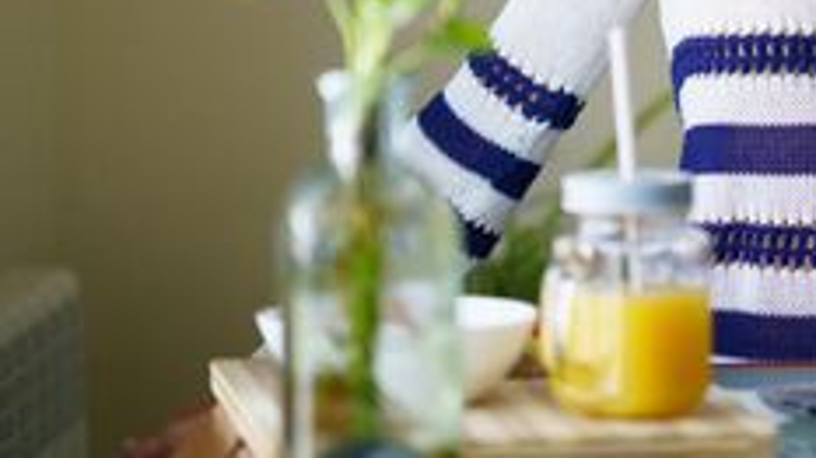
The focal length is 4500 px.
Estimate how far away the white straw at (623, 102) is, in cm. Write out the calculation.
Endpoints: (617, 27), (628, 179)
Real span ≈ 8.4 cm
Span in the image = √((628 − 617)² + (179 − 27)²) = 152 px
Distance from the camera = focal length × real span / span in the image = 4500 × 8.4 / 152 = 248.7 cm
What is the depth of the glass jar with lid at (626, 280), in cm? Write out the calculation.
Endpoints: (624, 173), (624, 419)
Real span ≈ 13.3 cm
Span in the image = 419 − 173 = 246 px
Distance from the camera = focal length × real span / span in the image = 4500 × 13.3 / 246 = 243.3 cm
